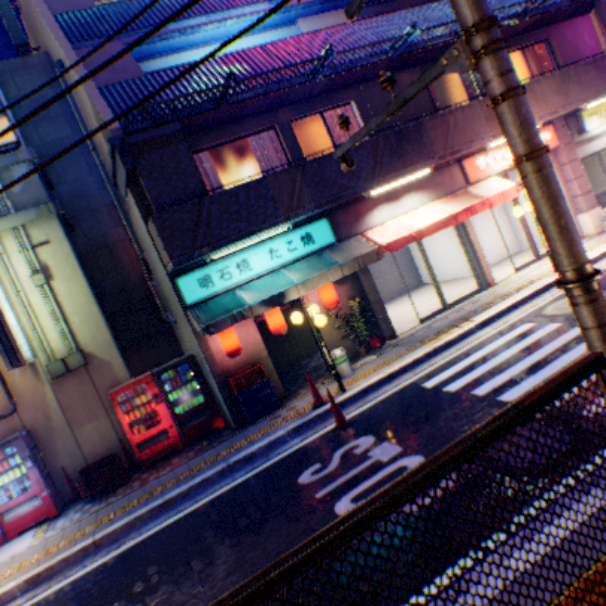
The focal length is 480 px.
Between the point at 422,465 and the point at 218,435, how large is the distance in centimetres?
1074

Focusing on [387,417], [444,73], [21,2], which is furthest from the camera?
[21,2]

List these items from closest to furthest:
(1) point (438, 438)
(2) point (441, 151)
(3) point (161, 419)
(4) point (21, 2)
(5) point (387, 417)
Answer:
1. (1) point (438, 438)
2. (5) point (387, 417)
3. (3) point (161, 419)
4. (2) point (441, 151)
5. (4) point (21, 2)

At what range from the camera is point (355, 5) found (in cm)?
408

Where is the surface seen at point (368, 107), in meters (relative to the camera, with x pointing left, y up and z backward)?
(-1.92, 5.74, -13.96)

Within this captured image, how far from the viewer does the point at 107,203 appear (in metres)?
15.1

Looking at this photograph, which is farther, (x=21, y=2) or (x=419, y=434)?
(x=21, y=2)

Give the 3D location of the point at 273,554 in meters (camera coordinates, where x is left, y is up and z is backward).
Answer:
(0.40, -3.36, -6.43)

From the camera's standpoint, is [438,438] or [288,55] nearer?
[438,438]

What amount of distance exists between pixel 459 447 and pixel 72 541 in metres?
9.68

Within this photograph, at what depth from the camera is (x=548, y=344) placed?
9.50 m

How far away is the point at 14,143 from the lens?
1176 centimetres

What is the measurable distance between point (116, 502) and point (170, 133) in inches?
325

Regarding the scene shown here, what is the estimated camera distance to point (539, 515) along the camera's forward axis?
512 cm

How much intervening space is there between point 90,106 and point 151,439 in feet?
27.5

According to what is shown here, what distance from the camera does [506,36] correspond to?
15777 millimetres

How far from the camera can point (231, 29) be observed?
557 inches

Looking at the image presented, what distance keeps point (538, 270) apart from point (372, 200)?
5.82 m

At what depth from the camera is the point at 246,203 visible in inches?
437

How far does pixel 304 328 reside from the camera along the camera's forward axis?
16.7 meters

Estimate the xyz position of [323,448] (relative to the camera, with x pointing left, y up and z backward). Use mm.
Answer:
(-387, -2761, -9096)

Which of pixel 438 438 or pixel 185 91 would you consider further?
pixel 185 91

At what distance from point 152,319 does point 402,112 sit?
10169 millimetres
